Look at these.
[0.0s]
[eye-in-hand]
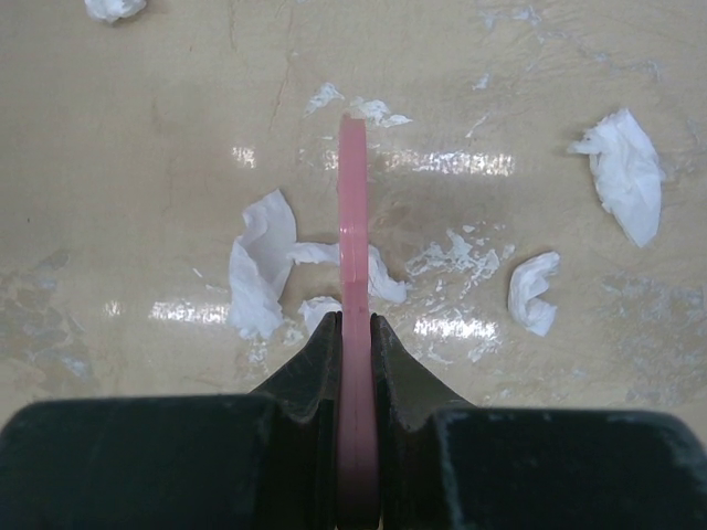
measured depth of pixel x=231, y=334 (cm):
34
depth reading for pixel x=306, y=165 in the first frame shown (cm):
31
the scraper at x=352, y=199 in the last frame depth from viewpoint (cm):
14
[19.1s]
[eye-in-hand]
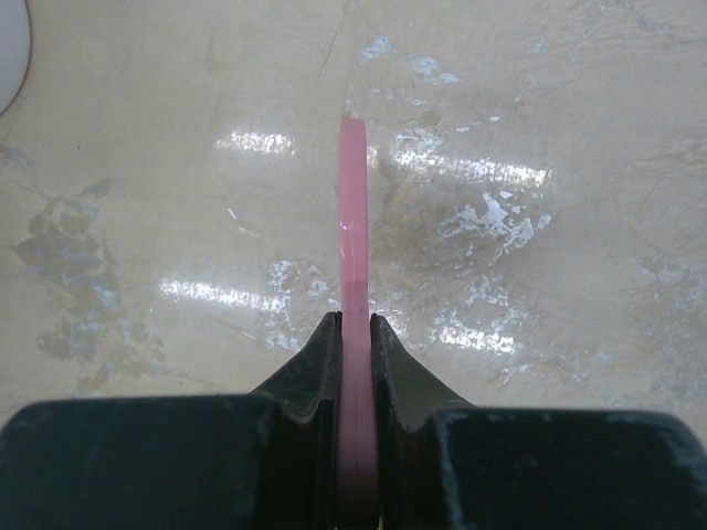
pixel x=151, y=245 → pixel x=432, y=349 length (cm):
24
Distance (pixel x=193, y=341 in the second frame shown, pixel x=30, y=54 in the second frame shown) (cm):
26
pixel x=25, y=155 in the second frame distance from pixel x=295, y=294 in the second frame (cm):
26
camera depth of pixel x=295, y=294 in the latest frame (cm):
34
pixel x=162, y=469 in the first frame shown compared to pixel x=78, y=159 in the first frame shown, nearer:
pixel x=162, y=469 in the first frame shown
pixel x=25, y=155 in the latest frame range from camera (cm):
36
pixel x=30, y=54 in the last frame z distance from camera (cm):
34
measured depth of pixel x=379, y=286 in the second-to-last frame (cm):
31
